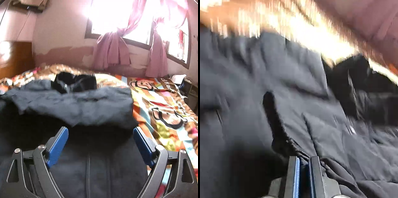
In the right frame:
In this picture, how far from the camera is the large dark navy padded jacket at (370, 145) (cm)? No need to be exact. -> 31
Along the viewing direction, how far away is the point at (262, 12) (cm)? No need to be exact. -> 50
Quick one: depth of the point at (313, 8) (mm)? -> 814
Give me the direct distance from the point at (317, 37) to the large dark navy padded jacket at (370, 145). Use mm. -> 341
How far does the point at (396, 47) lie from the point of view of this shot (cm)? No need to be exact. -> 111
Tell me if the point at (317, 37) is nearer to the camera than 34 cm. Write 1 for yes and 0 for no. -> 0
